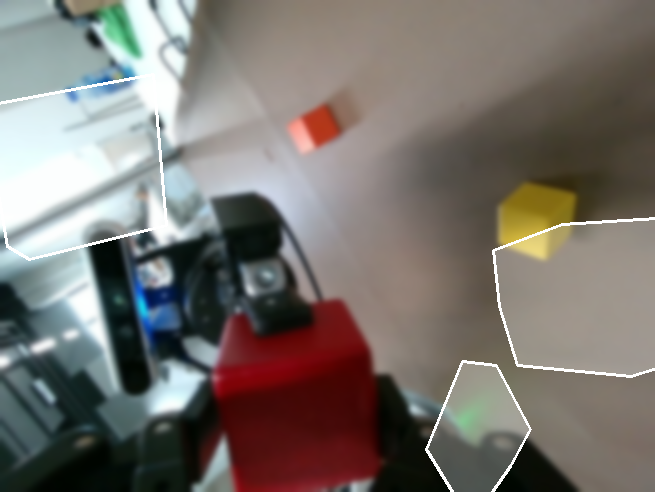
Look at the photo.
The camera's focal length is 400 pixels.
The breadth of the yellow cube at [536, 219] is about 69 mm.
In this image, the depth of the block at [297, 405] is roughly 133 mm.
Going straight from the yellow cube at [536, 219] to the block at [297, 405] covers 289 mm.
